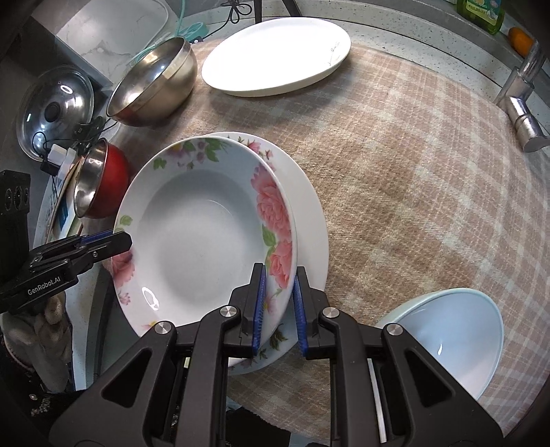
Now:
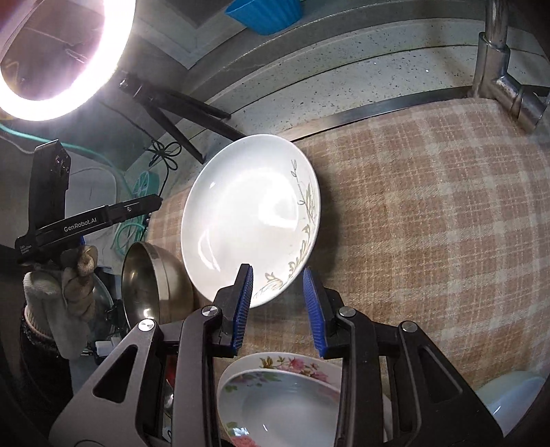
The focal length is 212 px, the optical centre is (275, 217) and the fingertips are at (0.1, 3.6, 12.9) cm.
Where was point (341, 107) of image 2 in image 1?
[389, 51]
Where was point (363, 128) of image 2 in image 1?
[396, 60]
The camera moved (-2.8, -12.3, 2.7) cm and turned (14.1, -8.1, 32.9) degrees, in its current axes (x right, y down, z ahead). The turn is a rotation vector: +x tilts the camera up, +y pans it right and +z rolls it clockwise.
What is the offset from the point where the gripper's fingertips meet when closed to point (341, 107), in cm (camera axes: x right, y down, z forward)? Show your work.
Match in image 1: (389, 51)
Lens distortion: too large to triangulate
Depth ~ 23.8 cm
Right of the camera ~ 8.4 cm
Down from the camera ~ -14.1 cm
Offset = (right, down, depth) - fingertips = (8.4, -14.1, 23.8) - (0.1, 3.6, 12.9) = (8.3, -17.7, 10.9) cm
Would closing now pinch that exact spot? no
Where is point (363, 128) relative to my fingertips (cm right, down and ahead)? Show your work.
Match in image 1: (396, 60)
Lens distortion: too large to triangulate
Depth ~ 18.6 cm
Right of the camera ~ 8.7 cm
Down from the camera ~ -8.8 cm
Offset = (right, down, depth) - fingertips = (8.7, -8.8, 18.6) - (0.1, 3.6, 12.9) = (8.6, -12.4, 5.7) cm
Would closing now pinch that exact spot? no
